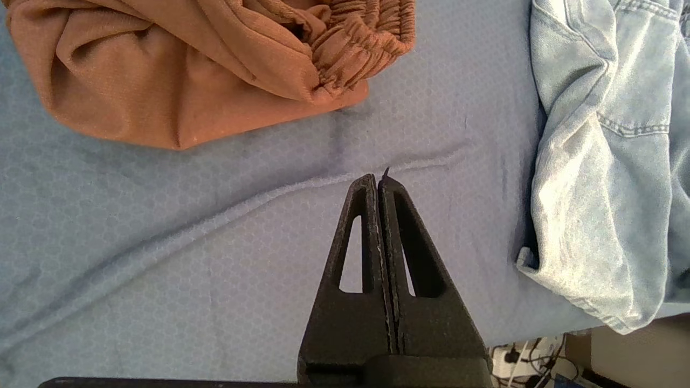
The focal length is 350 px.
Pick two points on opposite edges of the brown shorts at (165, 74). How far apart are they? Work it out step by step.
Actual span ≈ 17.8 cm
Edge pixels: (29, 74), (376, 74)
Span in pixels = 376 − 29 = 347 px
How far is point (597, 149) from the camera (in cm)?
37.8
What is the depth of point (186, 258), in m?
0.233
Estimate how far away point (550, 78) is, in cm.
37.2
